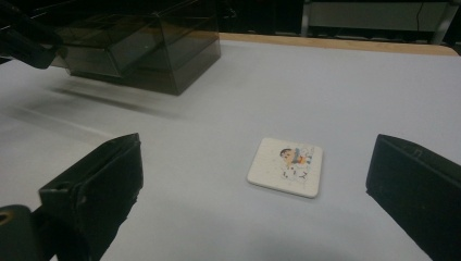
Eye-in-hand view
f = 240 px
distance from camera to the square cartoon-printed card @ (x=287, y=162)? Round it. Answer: about 21 centimeters
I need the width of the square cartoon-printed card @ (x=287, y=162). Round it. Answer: about 6 centimeters
